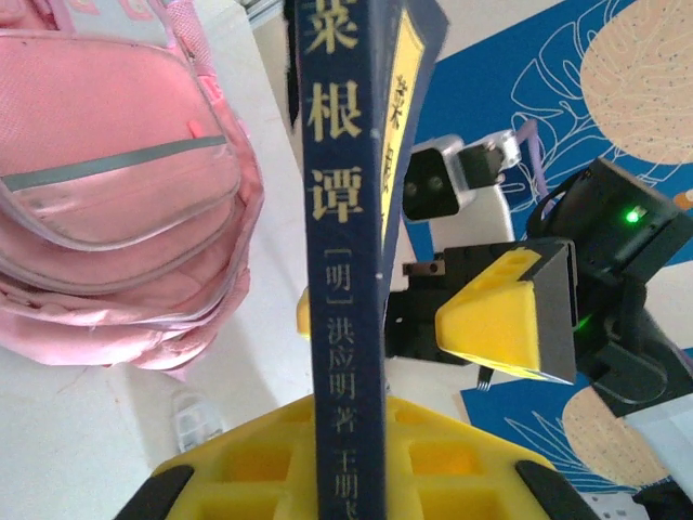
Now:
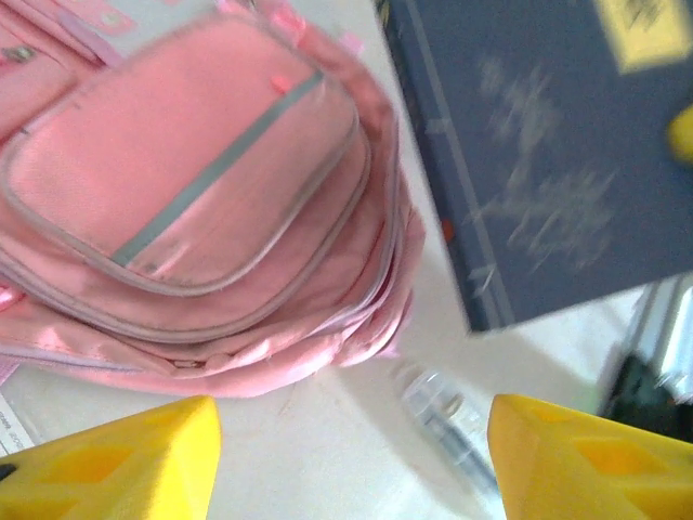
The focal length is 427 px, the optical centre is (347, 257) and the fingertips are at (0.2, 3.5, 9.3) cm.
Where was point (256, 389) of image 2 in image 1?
[55, 357]
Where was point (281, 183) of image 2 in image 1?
[170, 197]
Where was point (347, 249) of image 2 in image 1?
[189, 273]
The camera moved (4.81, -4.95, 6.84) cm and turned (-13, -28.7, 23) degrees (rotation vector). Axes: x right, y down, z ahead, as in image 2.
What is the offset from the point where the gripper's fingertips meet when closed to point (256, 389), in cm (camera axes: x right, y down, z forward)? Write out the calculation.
Match in image 1: (55, 357)
Lens distortion: small
Corrected for the turn = (55, 357) rotated by (13, 28.7, -23) degrees = (337, 299)
Disparity in y = 299 − 389 = -90 px
Pixels from centre = 299 − 257 = 42 px
Depth = (focal length × move down − pixels from centre × move ahead) / disparity = (427 × (-4.95) − 42 × 6.84) / (-90) = (-2113.65 − 287.28) / (-90) = -2400.93 / (-90) = 26.7 cm
Right of the camera = (x − centre x) × depth / focal length = (256 − 347) × 26.7 / 427 = -5.7 cm
Down from the camera = (y − centre y) × depth / focal length = (389 − 257) × 26.7 / 427 = 8.3 cm
From the fingertips = (right, down, depth) − fingertips = (-5.7, 8.3, 26.7) − (0.2, 3.5, 9.3) = (-5.9, 4.8, 17.4) cm
Would the fingertips close on that exact spot? no
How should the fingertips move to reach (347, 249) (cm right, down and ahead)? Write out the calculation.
Match in image 1: (189, 273)
Lens distortion: small
Corrected for the turn = (189, 273) rotated by (13, 28.7, -23) degrees = (404, 193)
Disparity in x = 404 − 347 = 57 px
Pixels from centre = 404 − 347 = 57 px
Depth = (focal length × move right − pixels from centre × move ahead) / disparity = (427 × 4.81 − 57 × 6.84) / 57 = (2053.87 − 389.88) / 57 = 1663.99 / 57 = 29.2 cm
Right of the camera = (x − centre x) × depth / focal length = (347 − 347) × 29.2 / 427 = 0.0 cm
Down from the camera = (y − centre y) × depth / focal length = (249 − 257) × 29.2 / 427 = -0.5 cm
From the fingertips = (right, down, depth) − fingertips = (0.0, -0.5, 29.2) − (0.2, 3.5, 9.3) = (-0.2, -4.0, 19.9) cm
Would the fingertips close on that exact spot? no
